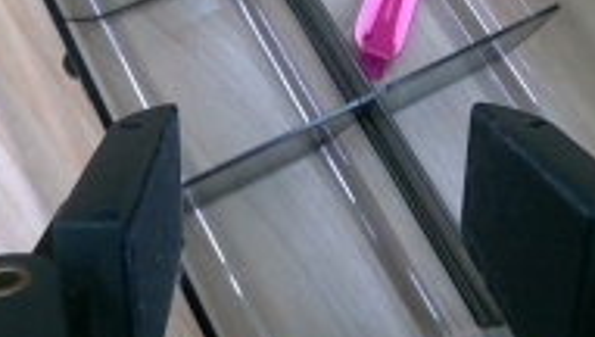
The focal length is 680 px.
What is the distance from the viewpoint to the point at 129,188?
7.5 cm

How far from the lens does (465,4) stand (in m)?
0.205

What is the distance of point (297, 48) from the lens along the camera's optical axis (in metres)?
0.191

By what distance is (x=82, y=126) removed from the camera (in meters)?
0.177

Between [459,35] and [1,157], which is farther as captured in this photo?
[459,35]

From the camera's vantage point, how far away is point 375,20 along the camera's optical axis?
0.190 metres

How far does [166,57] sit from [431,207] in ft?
0.272

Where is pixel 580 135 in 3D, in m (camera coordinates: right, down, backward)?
(0.082, -0.010, -0.199)

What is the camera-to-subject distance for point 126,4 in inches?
7.23

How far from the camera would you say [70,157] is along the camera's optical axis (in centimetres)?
17.4

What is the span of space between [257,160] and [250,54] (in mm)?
34

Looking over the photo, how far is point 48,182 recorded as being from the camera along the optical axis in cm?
17.1

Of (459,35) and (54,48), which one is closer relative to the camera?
(54,48)

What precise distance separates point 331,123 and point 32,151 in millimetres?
78

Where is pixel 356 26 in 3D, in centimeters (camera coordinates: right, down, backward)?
(1.7, -4.0, -19.1)

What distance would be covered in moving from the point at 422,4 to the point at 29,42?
11.4cm

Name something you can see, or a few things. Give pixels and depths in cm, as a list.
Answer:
- small pink clip [394,1]: 19.4 cm

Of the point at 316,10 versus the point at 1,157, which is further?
the point at 316,10
